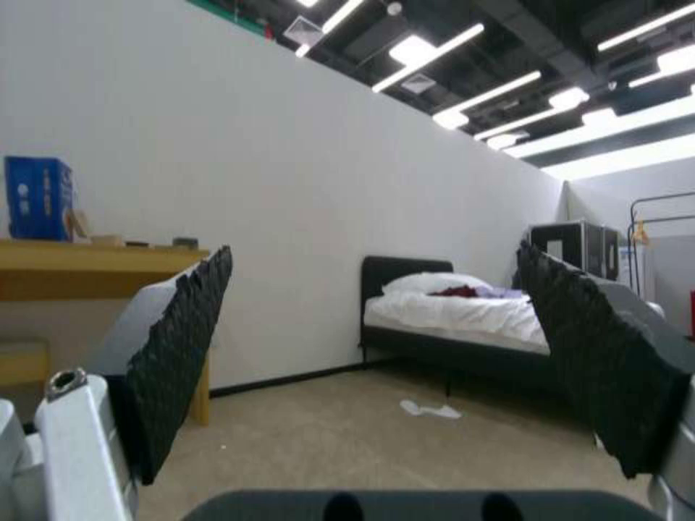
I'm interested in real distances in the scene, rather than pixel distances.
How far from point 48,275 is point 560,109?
8.282m

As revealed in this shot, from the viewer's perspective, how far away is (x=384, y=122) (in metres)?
3.600

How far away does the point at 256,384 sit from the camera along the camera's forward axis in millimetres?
2634

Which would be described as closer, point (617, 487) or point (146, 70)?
point (617, 487)

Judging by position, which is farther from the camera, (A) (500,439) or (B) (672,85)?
(B) (672,85)

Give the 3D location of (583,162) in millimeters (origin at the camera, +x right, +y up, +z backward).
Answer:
(4487, 1394, -6666)

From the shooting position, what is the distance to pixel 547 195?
595.6cm

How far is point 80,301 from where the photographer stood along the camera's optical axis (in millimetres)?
2032

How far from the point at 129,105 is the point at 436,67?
546.8 centimetres

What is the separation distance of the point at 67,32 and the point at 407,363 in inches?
126.28

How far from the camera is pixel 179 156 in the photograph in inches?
93.24

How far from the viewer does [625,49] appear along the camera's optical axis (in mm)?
5854

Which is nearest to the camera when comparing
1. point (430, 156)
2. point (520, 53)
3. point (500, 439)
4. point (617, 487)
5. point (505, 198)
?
point (617, 487)

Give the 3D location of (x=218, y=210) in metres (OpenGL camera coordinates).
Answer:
(-0.934, 0.264, -2.522)

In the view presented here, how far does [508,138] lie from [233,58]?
7.112 m

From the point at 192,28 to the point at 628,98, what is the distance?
25.400ft

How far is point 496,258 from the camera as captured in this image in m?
4.816

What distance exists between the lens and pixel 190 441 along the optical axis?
5.905ft

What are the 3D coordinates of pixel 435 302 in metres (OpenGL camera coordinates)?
(0.679, -0.249, -2.752)

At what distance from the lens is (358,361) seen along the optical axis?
3258 mm

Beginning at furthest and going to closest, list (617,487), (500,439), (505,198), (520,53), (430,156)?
(520,53) → (505,198) → (430,156) → (500,439) → (617,487)

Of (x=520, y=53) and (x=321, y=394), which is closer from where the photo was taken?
(x=321, y=394)

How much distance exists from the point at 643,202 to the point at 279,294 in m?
5.524
